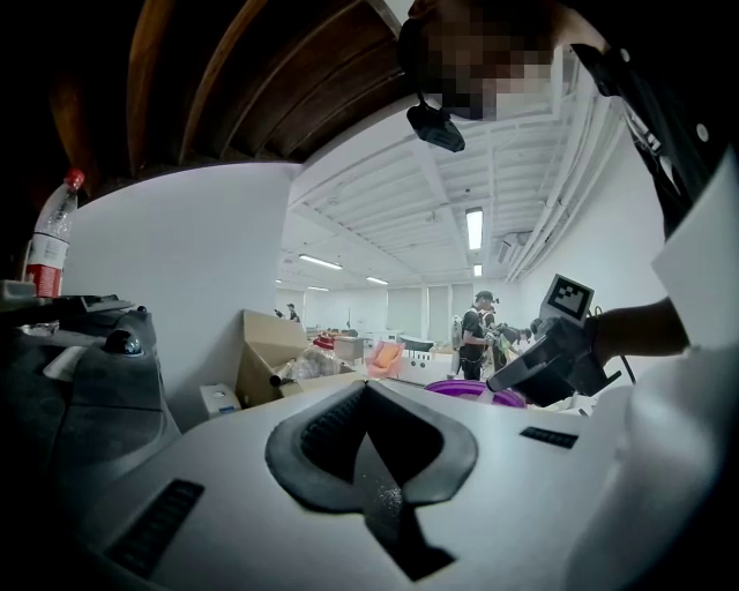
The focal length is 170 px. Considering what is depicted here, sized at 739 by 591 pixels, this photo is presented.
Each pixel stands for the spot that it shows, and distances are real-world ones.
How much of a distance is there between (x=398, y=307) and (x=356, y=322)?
144.8cm

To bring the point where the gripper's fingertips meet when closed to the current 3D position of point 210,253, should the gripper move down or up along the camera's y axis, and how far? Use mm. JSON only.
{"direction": "up", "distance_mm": 328}

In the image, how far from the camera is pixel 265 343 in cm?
105.8

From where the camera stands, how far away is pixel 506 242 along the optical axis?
8.168ft

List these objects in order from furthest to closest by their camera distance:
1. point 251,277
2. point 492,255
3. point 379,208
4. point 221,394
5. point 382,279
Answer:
point 382,279, point 492,255, point 379,208, point 251,277, point 221,394

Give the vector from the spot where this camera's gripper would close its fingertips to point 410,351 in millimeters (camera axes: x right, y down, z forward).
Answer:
(970, 1108, 3423)

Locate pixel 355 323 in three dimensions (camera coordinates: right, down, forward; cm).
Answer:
(-29.9, 87.6, 558.8)

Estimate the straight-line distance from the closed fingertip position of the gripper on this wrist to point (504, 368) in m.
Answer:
0.199

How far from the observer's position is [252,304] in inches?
44.88

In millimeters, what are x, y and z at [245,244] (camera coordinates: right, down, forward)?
(-848, -378, 1079)

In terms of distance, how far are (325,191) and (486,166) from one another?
1.814 m

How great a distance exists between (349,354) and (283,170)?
4302mm

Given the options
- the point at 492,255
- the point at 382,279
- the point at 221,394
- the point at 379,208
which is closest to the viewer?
the point at 221,394

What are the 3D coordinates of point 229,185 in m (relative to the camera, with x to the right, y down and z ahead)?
(-0.932, -0.773, 0.902)

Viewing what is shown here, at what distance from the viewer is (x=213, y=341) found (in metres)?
0.882

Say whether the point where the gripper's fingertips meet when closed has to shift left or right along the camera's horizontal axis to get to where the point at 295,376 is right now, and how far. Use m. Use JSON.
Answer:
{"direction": "left", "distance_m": 0.360}

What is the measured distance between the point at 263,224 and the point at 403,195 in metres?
1.641

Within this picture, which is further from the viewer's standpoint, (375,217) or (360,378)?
(375,217)

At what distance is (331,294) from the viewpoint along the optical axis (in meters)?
5.583

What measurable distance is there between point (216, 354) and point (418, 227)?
304.6 cm

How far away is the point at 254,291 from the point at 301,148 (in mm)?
1293

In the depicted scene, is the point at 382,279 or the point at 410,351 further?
the point at 382,279

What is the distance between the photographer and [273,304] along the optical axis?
4.246ft

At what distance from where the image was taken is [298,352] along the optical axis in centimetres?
129.1

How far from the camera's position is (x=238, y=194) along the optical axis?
975mm

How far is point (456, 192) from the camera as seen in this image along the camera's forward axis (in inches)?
69.62

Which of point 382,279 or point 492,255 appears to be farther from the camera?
point 382,279
